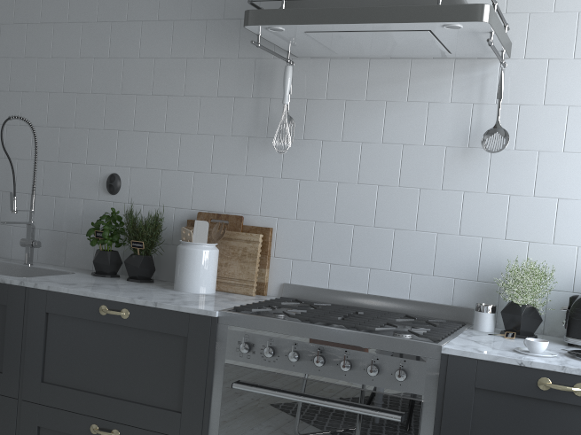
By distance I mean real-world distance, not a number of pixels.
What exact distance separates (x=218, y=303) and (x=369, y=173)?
81 cm

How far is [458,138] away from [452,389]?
3.43 feet

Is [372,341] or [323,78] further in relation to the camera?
[323,78]

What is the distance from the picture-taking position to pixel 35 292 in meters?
3.03

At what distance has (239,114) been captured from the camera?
340cm

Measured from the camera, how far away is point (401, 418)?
2462 millimetres

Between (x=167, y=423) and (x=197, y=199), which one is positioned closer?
(x=167, y=423)

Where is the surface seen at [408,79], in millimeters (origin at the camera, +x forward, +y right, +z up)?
(3132, 458, 539)

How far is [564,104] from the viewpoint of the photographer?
2.92 metres

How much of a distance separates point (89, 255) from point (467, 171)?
178 cm

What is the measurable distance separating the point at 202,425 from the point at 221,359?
0.25m

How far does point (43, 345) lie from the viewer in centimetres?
302

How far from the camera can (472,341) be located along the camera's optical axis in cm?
261

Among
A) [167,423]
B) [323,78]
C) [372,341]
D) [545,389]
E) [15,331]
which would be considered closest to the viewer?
[545,389]

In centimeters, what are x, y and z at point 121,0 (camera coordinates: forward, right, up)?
(363, -78, 100)

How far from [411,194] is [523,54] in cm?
65

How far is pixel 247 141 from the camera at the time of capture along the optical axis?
133 inches

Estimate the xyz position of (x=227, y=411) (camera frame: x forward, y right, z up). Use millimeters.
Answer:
(2720, -220, -679)

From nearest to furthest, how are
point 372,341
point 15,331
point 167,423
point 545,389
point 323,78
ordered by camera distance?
point 545,389 → point 372,341 → point 167,423 → point 15,331 → point 323,78

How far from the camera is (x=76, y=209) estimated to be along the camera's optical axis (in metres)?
3.70

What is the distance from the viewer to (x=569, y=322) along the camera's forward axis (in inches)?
107

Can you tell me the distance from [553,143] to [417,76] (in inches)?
22.3

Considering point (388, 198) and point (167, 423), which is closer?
point (167, 423)
